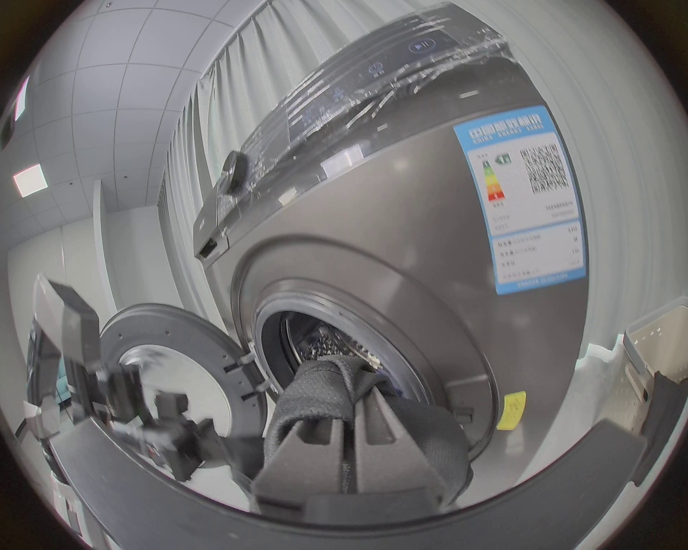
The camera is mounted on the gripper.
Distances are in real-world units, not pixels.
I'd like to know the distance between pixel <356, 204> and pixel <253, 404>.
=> 439 mm
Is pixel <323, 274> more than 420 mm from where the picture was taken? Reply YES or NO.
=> NO
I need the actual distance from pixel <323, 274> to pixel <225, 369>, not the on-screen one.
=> 318 mm
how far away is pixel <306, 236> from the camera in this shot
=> 170 mm
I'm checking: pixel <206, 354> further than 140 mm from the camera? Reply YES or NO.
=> YES
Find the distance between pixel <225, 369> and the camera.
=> 312 mm
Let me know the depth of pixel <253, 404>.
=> 328 mm
